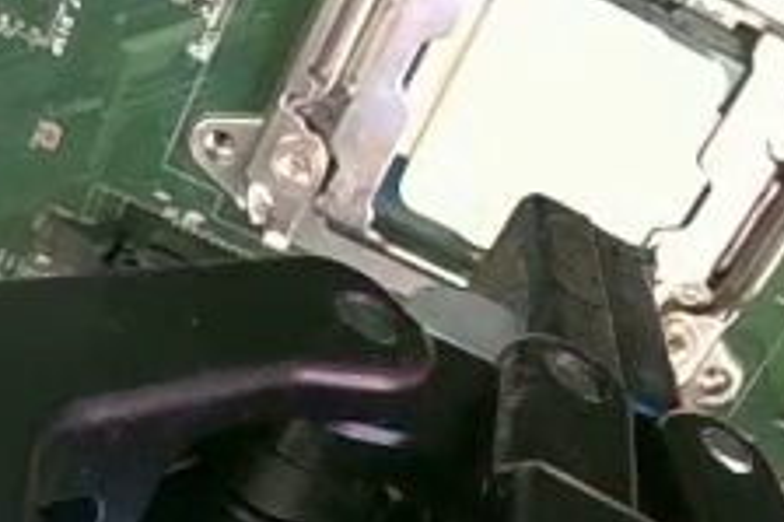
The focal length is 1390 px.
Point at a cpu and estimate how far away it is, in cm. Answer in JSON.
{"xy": [561, 103], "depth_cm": 21.6}
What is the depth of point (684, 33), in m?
0.216
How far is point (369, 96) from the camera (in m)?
0.217
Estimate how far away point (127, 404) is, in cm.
8.9
